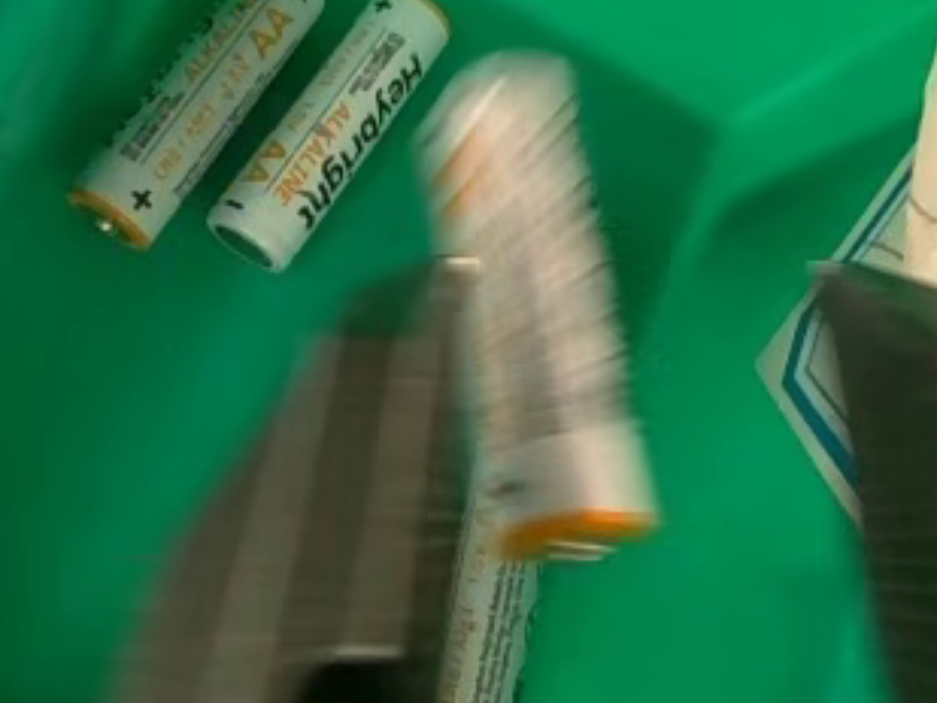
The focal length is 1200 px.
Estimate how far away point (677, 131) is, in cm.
21.9
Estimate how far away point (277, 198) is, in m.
0.19
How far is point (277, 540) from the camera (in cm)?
6.3
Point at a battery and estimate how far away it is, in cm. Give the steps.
Position in the image: (134, 183)
Endpoints: (161, 70), (236, 128)
Span in the image = √((236 - 161)² + (128 - 70)²) = 95 px
True span ≈ 1.5 cm
Distance from the camera = focal length × true span / span in the image = 1200 × 1.5 / 95 = 18.9 cm
